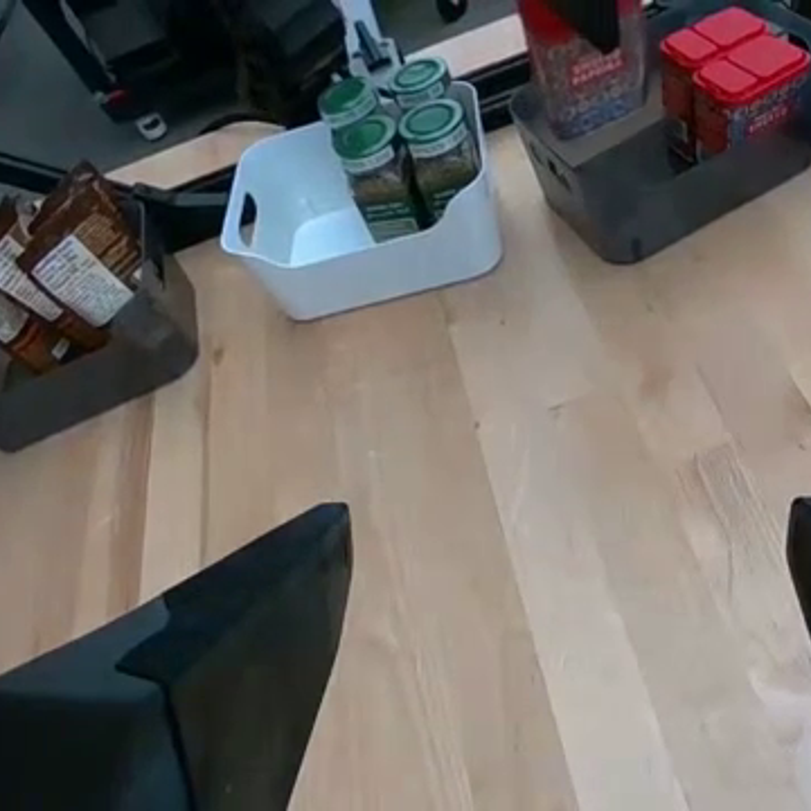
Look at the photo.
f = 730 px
Question: Could you tell me the width of the red-lidded spice box located at (746, 86)?
Answer: The width across the red-lidded spice box located at (746, 86) works out to 5.3 cm.

